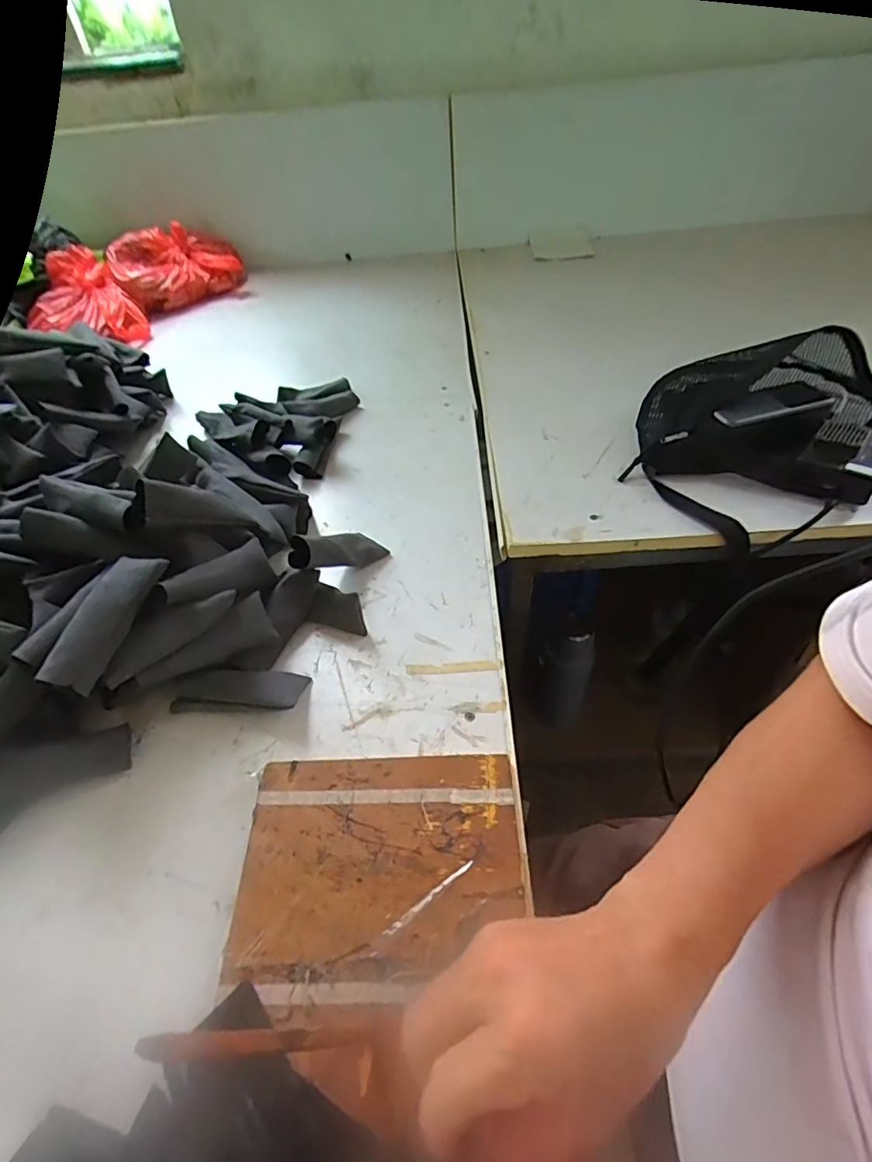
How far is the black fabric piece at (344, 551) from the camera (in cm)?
49.5
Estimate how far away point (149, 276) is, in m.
0.878
